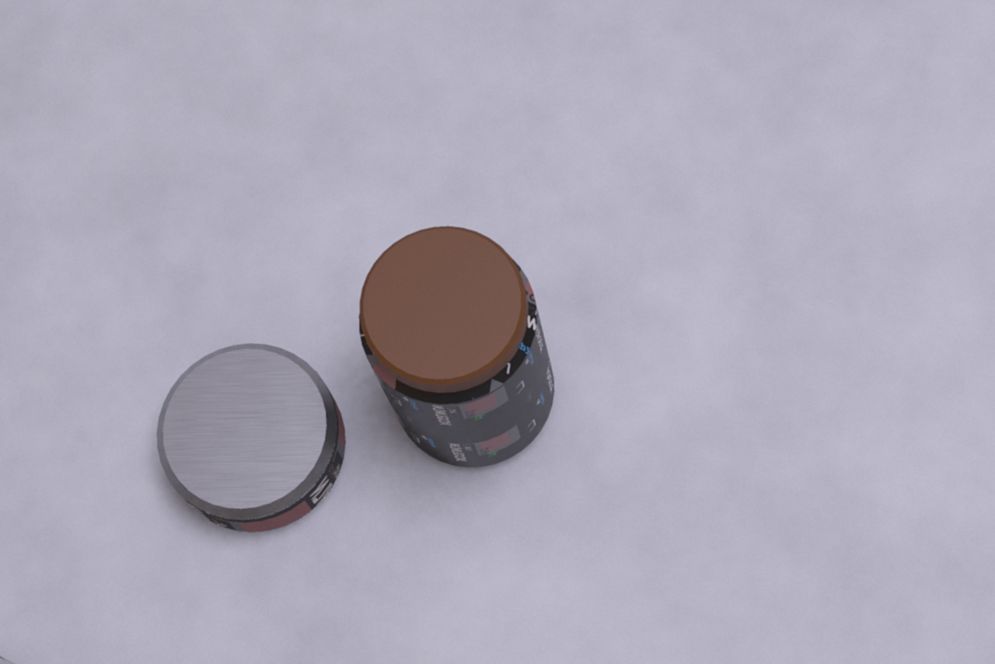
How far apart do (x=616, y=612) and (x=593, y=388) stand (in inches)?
4.26

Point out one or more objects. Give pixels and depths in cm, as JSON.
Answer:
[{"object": "jar", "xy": [457, 345], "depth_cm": 89.8}]

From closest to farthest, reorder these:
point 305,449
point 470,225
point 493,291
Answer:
1. point 493,291
2. point 305,449
3. point 470,225

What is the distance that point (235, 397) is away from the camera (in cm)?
100.3

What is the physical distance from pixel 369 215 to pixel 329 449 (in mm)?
132

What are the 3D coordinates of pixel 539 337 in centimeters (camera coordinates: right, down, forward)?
(1.8, 0.3, 93.7)

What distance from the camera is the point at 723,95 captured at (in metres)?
1.06

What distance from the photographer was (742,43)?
1.07 metres

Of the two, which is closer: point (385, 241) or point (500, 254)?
point (500, 254)

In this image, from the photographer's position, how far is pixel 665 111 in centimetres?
106.6

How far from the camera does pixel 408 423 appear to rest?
0.97 metres

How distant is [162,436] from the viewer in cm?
100.1

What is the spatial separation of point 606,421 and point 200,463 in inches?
7.54

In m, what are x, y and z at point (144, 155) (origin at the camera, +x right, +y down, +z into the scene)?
(-0.178, -0.089, 1.086)

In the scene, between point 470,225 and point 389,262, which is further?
point 470,225

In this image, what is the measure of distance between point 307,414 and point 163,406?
0.07 m

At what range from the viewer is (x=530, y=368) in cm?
93.4

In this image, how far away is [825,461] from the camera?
39.48 inches
